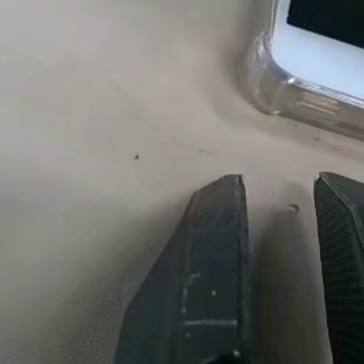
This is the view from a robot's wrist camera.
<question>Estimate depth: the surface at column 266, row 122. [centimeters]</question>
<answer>11.5cm.</answer>
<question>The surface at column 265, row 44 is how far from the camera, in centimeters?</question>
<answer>11.2cm.</answer>
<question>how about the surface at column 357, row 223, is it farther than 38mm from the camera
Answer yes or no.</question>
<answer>Yes.</answer>
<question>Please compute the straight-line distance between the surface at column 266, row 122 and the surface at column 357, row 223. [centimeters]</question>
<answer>3.7cm.</answer>
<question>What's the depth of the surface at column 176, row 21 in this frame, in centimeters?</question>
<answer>12.5cm.</answer>
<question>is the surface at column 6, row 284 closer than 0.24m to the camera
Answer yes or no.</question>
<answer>Yes.</answer>
